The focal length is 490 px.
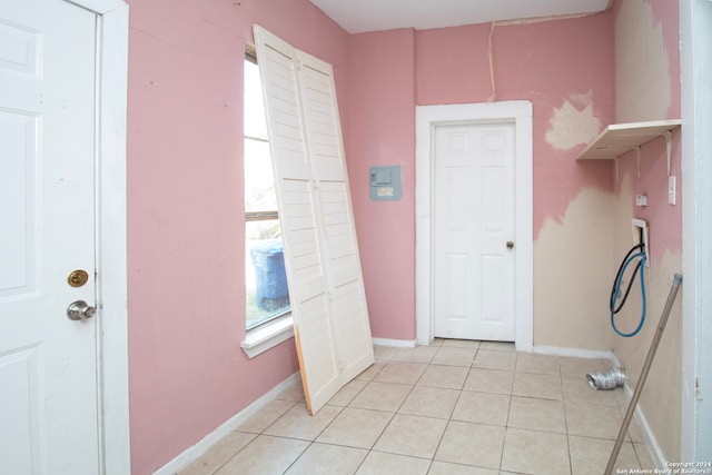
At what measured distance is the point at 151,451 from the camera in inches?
83.6

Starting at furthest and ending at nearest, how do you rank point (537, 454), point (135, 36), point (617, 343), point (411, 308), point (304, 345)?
point (411, 308)
point (617, 343)
point (304, 345)
point (537, 454)
point (135, 36)

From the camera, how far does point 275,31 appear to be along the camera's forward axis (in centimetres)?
309

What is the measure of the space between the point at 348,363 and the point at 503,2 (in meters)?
2.83

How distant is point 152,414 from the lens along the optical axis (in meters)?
2.13

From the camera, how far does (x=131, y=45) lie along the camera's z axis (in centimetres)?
199

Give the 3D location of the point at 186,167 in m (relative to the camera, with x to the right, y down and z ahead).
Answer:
(-0.80, -0.33, 2.32)

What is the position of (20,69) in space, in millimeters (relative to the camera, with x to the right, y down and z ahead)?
(-1093, -547, 1597)

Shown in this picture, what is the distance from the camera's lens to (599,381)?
313 cm

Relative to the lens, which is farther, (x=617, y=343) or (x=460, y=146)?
(x=460, y=146)

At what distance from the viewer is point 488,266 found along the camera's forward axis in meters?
4.23

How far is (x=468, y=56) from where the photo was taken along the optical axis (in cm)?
405

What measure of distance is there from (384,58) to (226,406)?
302cm

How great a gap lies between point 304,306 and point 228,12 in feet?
5.58

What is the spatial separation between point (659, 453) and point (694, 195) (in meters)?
1.21

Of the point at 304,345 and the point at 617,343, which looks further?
the point at 617,343

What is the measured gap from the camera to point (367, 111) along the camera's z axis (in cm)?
423

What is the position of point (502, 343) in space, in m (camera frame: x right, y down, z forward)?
(1.27, 0.91, 4.24)

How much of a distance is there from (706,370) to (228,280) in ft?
7.13

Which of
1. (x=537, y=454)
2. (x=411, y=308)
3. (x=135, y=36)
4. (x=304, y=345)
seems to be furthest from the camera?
(x=411, y=308)

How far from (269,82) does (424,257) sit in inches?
79.8

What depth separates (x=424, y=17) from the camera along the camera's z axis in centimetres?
386

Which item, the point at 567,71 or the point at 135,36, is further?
the point at 567,71
